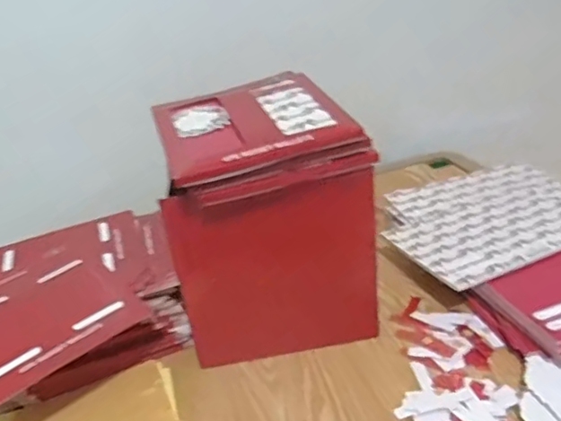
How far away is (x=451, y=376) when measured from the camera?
608mm

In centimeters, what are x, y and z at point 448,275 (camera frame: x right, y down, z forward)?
(20.0, 7.7, 67.4)

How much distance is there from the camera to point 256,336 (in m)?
0.674

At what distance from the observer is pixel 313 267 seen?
66.1cm

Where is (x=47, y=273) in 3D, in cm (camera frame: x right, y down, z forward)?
(-28.6, 7.7, 68.5)

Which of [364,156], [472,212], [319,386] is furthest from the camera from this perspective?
[472,212]

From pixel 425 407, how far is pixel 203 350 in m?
0.256

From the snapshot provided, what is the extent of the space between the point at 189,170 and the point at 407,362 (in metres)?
0.334

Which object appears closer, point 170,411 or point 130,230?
point 170,411

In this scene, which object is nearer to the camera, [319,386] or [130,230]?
[319,386]

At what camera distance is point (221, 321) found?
660 millimetres

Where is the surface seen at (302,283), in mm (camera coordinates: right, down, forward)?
(27, 86, 667)

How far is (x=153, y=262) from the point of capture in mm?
704

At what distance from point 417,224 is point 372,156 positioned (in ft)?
0.870

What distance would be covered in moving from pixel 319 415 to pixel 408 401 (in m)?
0.095

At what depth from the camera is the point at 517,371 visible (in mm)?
615

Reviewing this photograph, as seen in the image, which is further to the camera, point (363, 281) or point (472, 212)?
point (472, 212)

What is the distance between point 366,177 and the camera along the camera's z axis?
1.919ft

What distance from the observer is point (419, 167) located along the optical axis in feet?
3.466

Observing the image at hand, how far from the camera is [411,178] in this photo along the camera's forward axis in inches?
40.61

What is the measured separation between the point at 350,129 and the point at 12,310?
42.5 centimetres

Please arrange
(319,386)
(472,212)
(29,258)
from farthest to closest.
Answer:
(472,212), (29,258), (319,386)

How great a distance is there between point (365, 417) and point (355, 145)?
11.04 inches
